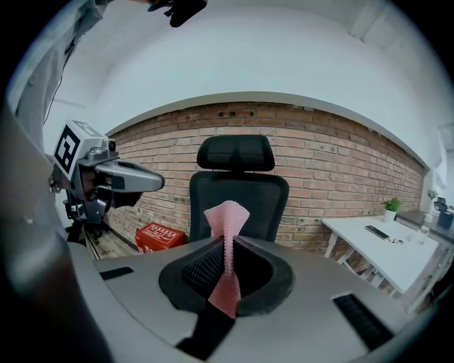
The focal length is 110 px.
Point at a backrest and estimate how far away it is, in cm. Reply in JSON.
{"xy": [262, 193], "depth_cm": 52.0}
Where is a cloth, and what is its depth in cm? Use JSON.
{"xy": [229, 220], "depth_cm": 10.2}
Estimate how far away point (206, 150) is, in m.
0.498
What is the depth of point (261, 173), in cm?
59.9
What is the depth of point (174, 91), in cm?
54.5
